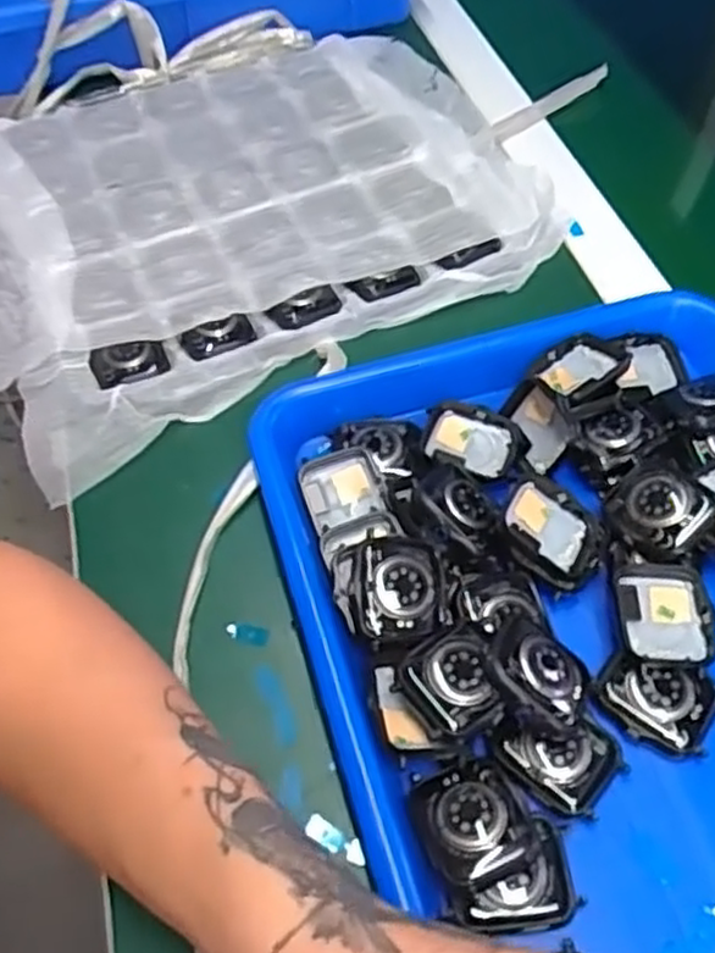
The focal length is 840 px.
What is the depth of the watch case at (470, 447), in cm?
40.4
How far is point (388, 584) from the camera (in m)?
0.331
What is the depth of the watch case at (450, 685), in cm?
31.4
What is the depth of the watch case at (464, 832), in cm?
29.8
